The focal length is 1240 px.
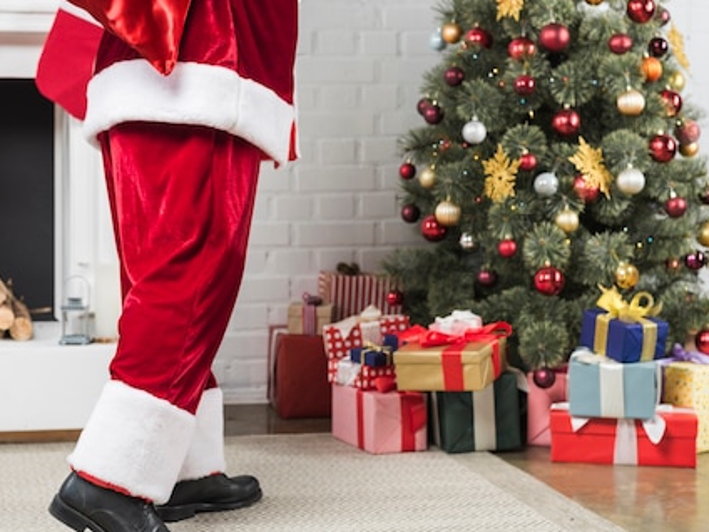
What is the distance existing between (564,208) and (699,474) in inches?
28.9

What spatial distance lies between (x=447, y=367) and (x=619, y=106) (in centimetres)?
84

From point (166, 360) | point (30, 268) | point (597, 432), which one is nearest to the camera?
point (166, 360)

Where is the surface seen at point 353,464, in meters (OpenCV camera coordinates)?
(0.00, 0.47, 2.95)

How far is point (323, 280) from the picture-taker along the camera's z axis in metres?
3.75

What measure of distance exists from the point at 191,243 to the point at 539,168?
4.68 ft

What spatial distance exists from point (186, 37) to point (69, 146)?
1404 mm

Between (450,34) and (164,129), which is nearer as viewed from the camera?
(164,129)

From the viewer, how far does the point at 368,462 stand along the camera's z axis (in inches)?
117

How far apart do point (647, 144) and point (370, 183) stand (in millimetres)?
1000

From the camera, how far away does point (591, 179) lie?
3189 mm

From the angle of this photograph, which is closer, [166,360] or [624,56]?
[166,360]

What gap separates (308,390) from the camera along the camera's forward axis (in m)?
3.59

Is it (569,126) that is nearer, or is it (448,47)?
(569,126)

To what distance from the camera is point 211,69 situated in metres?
2.10

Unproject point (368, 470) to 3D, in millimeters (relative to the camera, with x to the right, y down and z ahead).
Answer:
(32, 473, 2880)

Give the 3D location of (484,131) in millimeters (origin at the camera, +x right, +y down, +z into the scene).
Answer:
(342, -356, 3292)

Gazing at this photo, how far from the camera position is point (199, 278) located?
6.93ft

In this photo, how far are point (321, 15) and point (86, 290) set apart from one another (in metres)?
1.18

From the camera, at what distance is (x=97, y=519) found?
2087 millimetres

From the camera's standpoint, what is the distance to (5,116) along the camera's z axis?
3.59m

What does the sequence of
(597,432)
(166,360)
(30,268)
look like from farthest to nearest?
(30,268), (597,432), (166,360)

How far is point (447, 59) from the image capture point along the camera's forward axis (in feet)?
11.5
